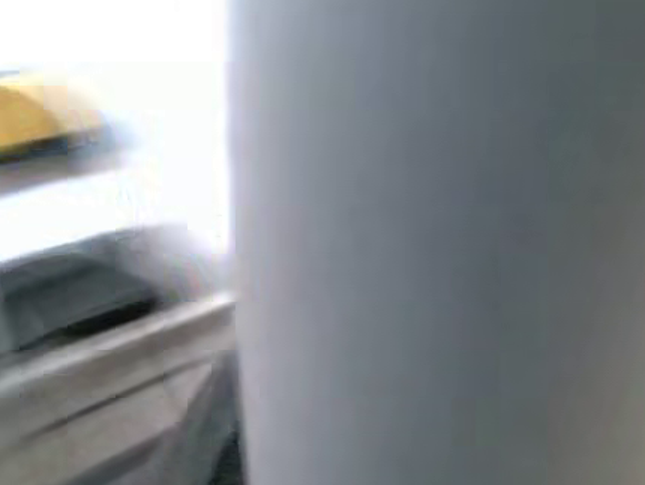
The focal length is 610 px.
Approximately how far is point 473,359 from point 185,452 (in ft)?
0.115

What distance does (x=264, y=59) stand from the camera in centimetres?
5.2

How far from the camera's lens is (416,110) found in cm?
4.6

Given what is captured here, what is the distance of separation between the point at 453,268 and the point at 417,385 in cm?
1.1

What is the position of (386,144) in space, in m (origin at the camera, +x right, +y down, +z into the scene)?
(0.005, -0.007, 0.047)

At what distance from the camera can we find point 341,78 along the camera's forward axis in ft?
0.157

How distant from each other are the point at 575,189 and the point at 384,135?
1.5 cm

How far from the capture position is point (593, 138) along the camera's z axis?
0.142 feet

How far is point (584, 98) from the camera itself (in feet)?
0.140

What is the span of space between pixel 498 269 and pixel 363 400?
0.057 ft

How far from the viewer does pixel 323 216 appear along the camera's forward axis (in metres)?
0.052

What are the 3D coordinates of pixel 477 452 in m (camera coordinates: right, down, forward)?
(0.014, 0.019, 0.052)

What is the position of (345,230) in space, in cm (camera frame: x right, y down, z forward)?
(0.2, -0.1, 5.1)

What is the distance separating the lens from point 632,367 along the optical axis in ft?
0.160

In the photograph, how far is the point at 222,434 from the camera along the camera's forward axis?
67mm

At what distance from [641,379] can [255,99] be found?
0.040m

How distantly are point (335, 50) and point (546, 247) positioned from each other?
0.022 metres

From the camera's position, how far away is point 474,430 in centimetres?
5.2
